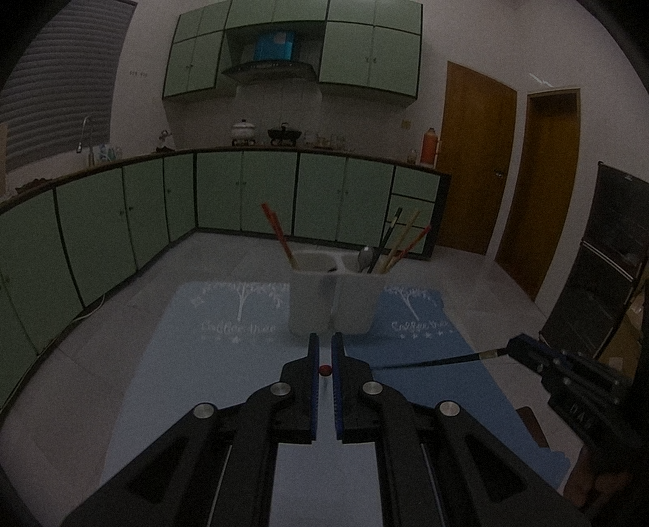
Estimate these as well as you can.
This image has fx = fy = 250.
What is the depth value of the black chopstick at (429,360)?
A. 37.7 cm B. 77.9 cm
A
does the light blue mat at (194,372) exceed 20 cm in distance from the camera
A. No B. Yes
B
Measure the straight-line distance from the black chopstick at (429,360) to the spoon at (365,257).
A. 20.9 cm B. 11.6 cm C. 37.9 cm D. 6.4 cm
A
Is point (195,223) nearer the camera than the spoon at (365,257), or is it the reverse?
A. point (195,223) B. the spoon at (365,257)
B
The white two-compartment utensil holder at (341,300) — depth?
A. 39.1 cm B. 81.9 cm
A
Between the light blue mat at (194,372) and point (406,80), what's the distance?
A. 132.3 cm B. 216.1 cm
B
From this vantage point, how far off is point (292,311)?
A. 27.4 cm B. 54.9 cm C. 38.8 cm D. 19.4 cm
C
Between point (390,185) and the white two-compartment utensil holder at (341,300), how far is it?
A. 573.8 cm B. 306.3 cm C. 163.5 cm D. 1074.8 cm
C
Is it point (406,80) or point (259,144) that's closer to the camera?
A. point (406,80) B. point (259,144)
A
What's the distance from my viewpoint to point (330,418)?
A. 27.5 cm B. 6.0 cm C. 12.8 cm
A
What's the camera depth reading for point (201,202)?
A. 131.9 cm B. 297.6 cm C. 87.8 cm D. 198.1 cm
D
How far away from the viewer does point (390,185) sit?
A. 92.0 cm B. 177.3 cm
B
